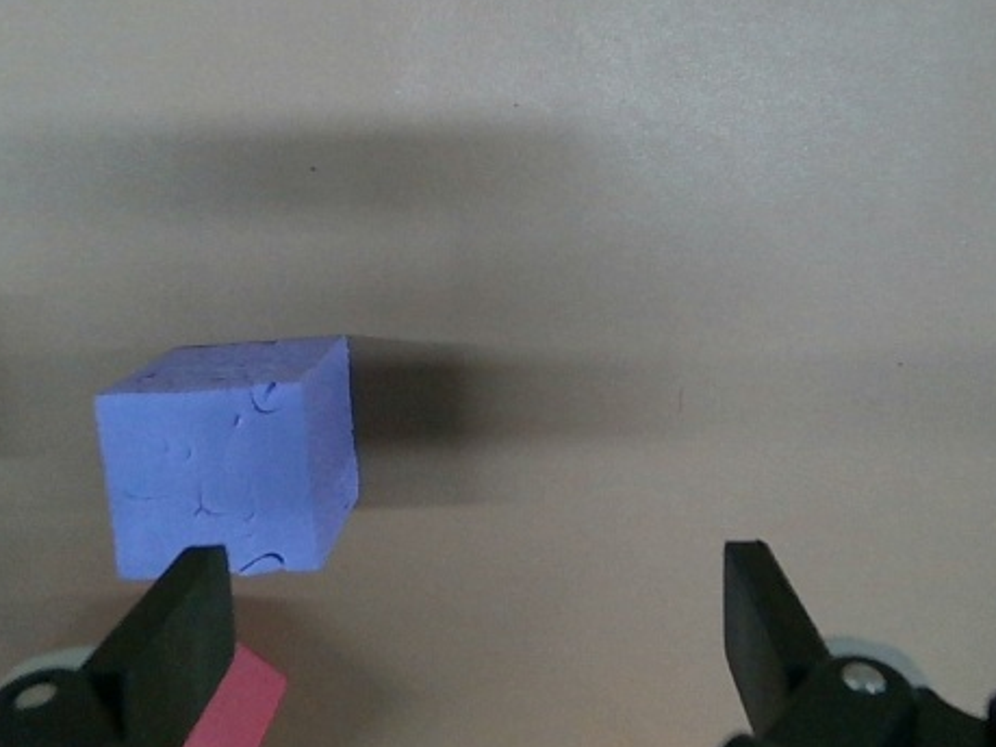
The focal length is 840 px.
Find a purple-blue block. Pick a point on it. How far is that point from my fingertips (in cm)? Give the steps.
Where the fingertips would meet: pixel (478, 557), depth ≈ 16.4 cm
Purple-blue block: pixel (228, 441), depth ≈ 24.8 cm
Forward = object depth − fingertip depth = 24.8 − 16.4 = 8.4 cm
Right of the fingertips ≈ -7.9 cm
Down from the fingertips ≈ -0.3 cm
Distance = √(forward² + right² + down²) = √(8.4² + (-7.9)² + (-0.3)²) = 11.5 cm
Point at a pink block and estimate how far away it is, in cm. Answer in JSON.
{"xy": [228, 735], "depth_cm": 28.0}
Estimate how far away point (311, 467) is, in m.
0.252
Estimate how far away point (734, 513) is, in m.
0.315
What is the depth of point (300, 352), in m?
0.282
